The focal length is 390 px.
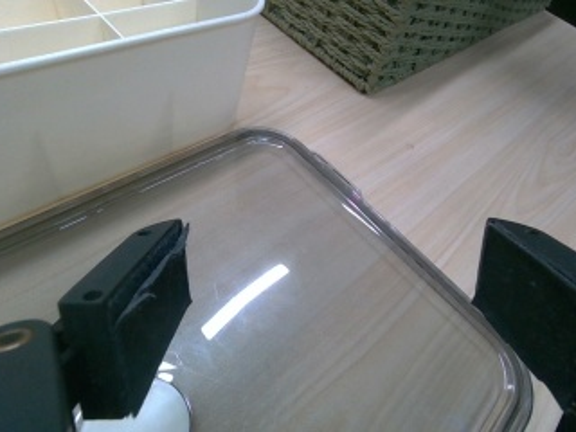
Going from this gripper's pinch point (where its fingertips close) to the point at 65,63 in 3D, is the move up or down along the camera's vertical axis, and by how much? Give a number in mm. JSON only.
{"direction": "up", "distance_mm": 57}

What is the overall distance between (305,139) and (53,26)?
143 mm

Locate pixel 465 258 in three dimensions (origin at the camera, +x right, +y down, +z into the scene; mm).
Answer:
(100, 24, 217)

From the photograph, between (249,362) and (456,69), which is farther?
(456,69)

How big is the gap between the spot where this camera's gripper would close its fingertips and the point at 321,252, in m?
0.087

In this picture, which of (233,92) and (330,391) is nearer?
(330,391)

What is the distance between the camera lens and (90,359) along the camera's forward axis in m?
0.065

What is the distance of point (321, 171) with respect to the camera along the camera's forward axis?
23.0 centimetres

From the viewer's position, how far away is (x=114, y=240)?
17.8 cm

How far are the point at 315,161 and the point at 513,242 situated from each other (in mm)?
160

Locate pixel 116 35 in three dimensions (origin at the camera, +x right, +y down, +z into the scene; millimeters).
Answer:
(-84, -89, 192)

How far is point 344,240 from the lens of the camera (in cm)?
20.6

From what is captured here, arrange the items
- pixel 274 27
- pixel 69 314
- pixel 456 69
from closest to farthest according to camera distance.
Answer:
1. pixel 69 314
2. pixel 274 27
3. pixel 456 69

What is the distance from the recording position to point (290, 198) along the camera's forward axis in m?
0.214

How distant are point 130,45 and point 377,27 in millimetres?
174

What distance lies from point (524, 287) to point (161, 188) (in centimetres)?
16.9

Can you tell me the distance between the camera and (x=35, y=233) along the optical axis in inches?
6.72

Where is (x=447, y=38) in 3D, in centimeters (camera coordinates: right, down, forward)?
(13.1, -14.5, 31.5)

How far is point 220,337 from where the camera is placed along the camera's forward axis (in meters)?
0.163

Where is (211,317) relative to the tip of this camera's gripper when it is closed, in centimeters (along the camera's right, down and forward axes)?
(-4.5, 3.7, 5.5)

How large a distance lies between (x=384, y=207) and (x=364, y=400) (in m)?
0.108

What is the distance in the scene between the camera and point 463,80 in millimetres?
333

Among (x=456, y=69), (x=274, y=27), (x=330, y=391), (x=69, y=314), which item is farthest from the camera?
(x=456, y=69)

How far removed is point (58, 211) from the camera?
177mm

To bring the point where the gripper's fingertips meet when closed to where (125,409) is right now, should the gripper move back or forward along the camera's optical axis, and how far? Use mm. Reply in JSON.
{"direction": "back", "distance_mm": 44}

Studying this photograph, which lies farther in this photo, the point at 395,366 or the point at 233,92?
the point at 233,92

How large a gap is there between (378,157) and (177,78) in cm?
13.7
